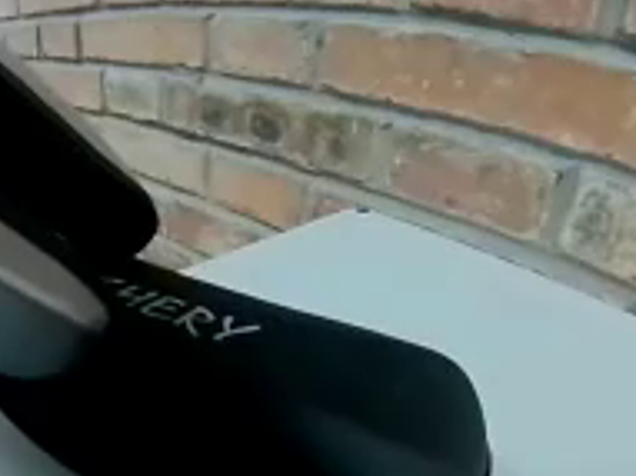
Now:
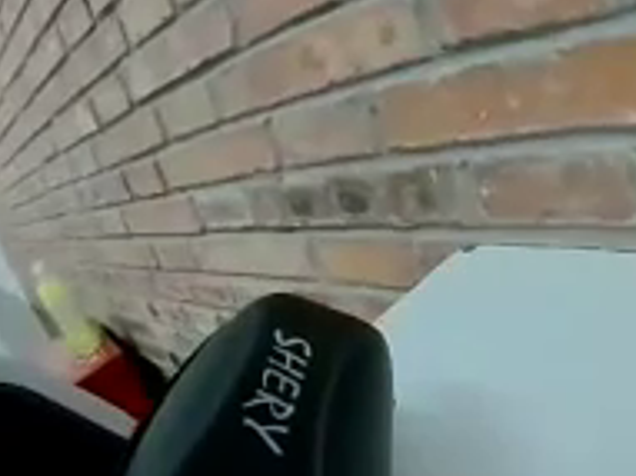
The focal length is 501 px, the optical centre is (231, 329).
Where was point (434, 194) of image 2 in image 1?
[347, 146]
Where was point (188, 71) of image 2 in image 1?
out of view
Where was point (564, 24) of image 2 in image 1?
[537, 29]
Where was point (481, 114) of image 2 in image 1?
[422, 83]
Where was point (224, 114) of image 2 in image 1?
out of view
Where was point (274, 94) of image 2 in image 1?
out of view
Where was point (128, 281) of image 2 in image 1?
hidden
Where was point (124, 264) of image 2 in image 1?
hidden
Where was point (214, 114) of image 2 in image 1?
out of view
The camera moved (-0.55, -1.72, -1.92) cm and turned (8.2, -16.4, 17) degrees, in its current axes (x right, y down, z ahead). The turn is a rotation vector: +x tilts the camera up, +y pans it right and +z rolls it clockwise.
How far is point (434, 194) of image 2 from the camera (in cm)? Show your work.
In image 1: (347, 146)
Lens distortion: too large to triangulate
Depth ≈ 34.1 cm
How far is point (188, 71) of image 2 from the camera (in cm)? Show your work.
In image 1: out of view, so can't triangulate
Depth ≈ 48.1 cm
